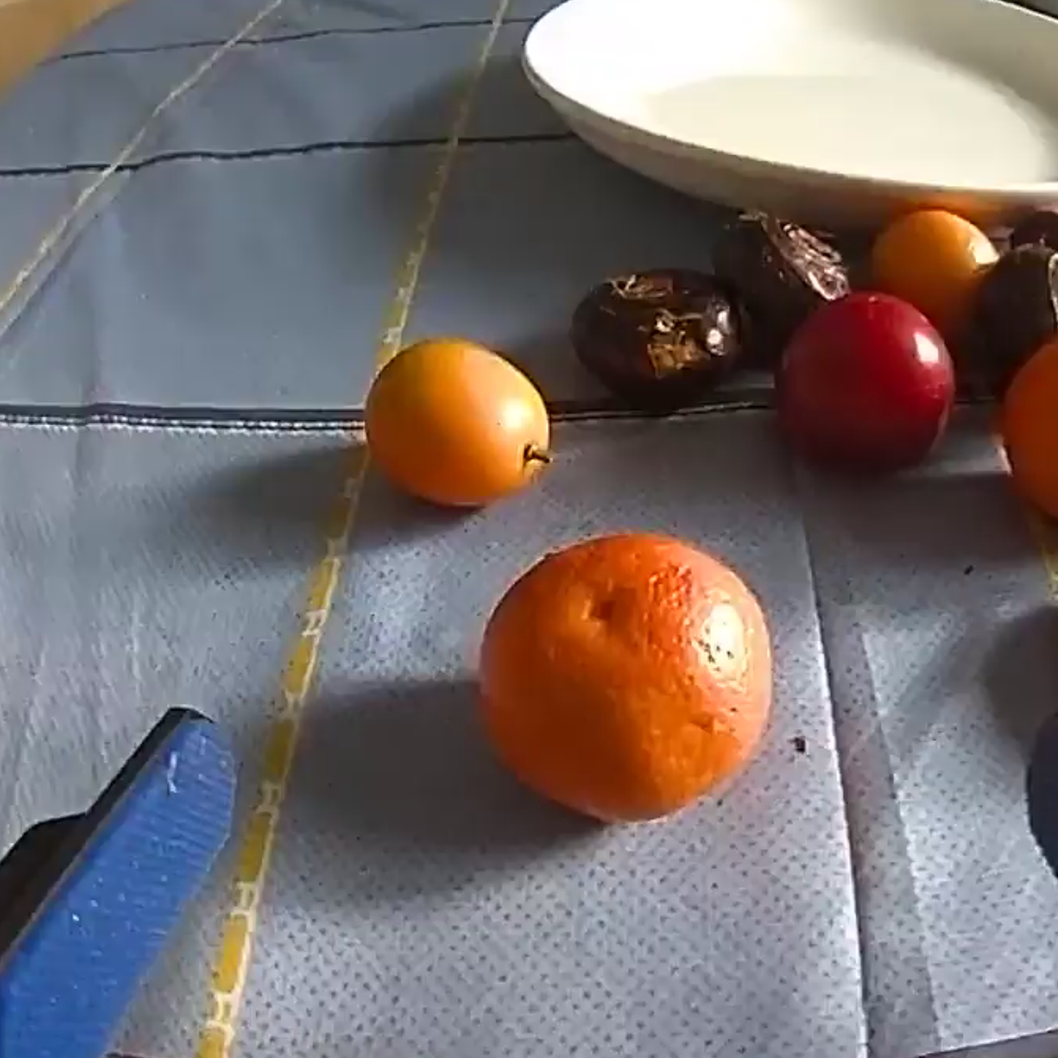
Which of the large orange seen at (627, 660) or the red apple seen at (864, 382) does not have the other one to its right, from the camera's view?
The red apple

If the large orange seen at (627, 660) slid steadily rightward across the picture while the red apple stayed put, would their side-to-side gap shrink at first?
Yes

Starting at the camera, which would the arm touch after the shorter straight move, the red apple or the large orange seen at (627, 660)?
The large orange

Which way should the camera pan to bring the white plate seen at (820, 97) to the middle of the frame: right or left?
Right

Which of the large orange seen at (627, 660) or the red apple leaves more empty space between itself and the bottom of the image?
The red apple

